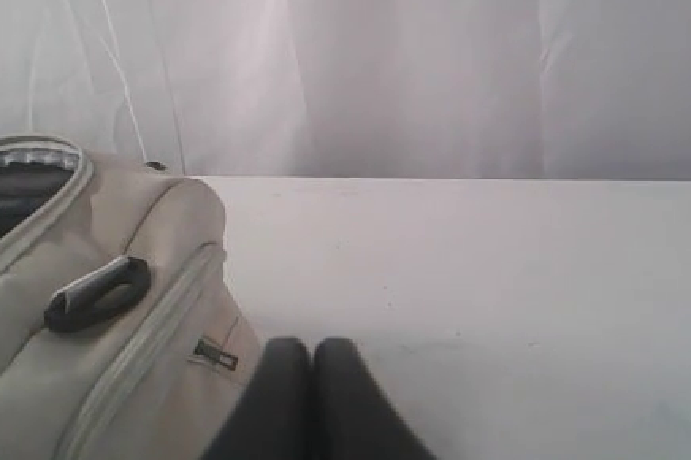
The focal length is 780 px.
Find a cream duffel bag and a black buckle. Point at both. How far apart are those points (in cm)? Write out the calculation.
Cream duffel bag: pixel (24, 348), depth ~ 29.9 cm
Black buckle: pixel (113, 289), depth ~ 32.5 cm
Difference in the image plane ~ 3.3 cm
Depth difference = 32.5 - 29.9 = 2.6 cm
Total distance = sqrt(difference in the image plane**2 + depth difference**2) = sqrt(3.3**2 + 2.6**2) = 4.2 cm
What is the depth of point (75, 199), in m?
0.384
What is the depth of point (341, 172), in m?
0.894
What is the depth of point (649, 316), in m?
0.562
